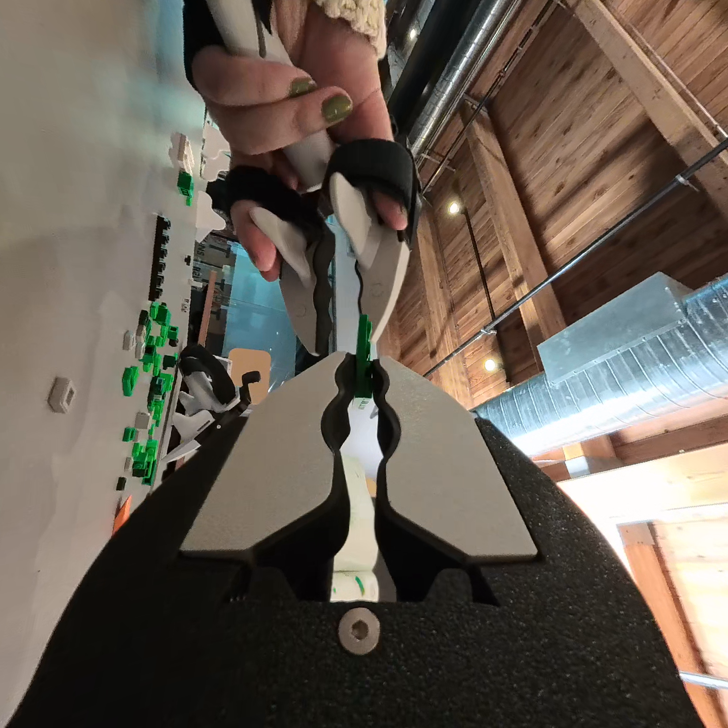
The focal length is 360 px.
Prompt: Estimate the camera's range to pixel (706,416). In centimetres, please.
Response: 206.3 centimetres or so.

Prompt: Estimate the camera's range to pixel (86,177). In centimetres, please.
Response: 9.2 centimetres or so.

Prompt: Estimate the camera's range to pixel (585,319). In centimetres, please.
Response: 195.5 centimetres or so.

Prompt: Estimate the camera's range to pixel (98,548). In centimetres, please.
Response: 17.4 centimetres or so.

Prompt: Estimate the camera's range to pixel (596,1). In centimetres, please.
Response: 298.1 centimetres or so.

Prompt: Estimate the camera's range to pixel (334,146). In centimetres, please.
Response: 19.3 centimetres or so.

